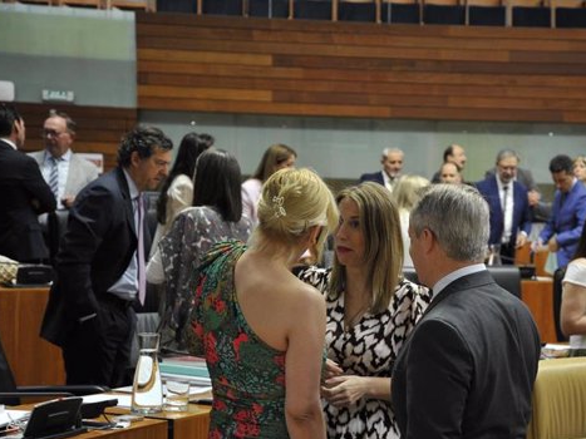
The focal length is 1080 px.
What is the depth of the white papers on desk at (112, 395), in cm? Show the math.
Opposite edges: (82, 402), (131, 395)
Real size ≈ 15.2 cm
Apparent size = √((131 − 82)² + (402 − 395)²) = 49 px
Distance from the camera = focal length × real size ÷ apparent size = 1080 × 15.2 ÷ 49 = 335.0 cm
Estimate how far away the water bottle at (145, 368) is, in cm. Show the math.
Opposite edges: (151, 332), (146, 415)
Real size ≈ 24.5 cm
Apparent size = √((151 − 146)² + (415 − 332)²) = 83 px
Distance from the camera = focal length × real size ÷ apparent size = 1080 × 24.5 ÷ 83 = 318.8 cm
